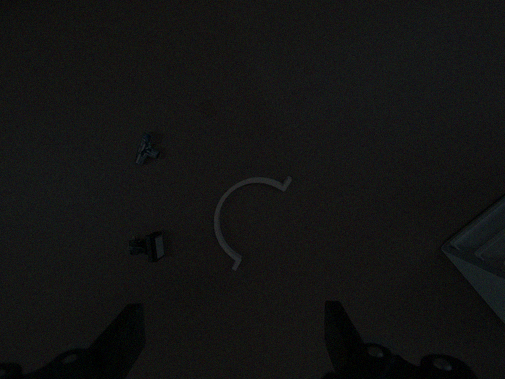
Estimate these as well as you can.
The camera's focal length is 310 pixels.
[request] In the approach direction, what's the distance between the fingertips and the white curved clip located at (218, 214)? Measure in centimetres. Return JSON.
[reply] {"estimate_cm": 38.9}
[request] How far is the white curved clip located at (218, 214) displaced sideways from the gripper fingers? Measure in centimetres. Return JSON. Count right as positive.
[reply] {"right_cm": -5.7}
